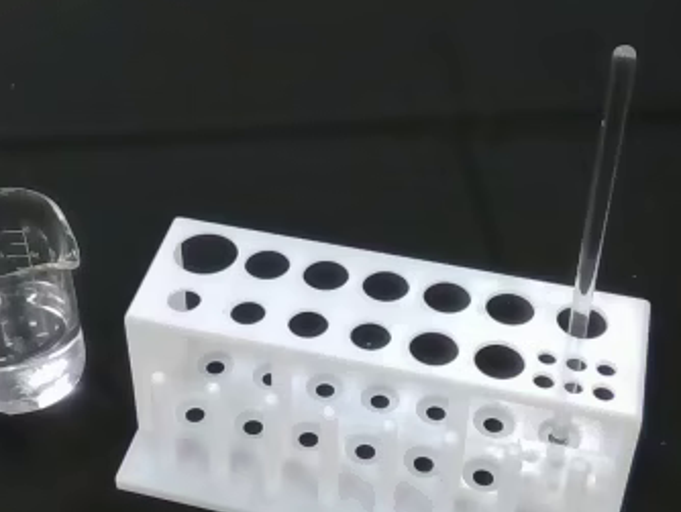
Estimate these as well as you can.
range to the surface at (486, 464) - 55.9 centimetres
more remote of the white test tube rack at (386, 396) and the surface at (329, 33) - The surface at (329, 33)
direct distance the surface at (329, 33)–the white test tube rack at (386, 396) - 40.1 centimetres
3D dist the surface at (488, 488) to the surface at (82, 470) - 19.5 centimetres
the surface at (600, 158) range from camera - 47.6 centimetres
